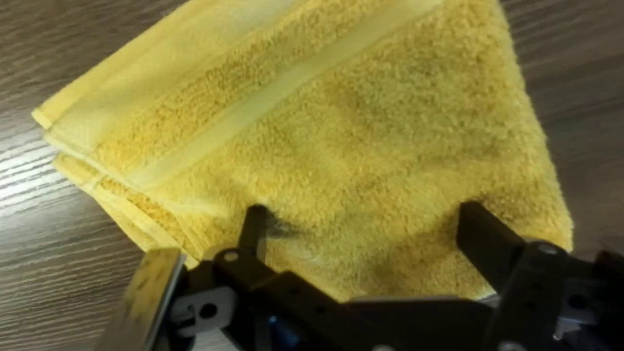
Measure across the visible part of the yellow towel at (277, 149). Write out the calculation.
Physical size: about 20.3 cm
Opposite edges: (58, 149), (547, 149)
Size in pixels = 547 - 58 = 489 px
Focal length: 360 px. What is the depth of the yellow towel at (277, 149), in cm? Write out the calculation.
Distance = focal length * physical size / size in pixels = 360 * 20.3 / 489 = 14.9 cm
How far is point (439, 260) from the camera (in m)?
0.171
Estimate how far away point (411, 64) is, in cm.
13.6
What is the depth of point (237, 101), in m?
0.141
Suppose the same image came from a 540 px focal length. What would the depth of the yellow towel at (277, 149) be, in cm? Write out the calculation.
Distance = focal length * physical size / size in pixels = 540 * 20.3 / 489 = 22.4 cm
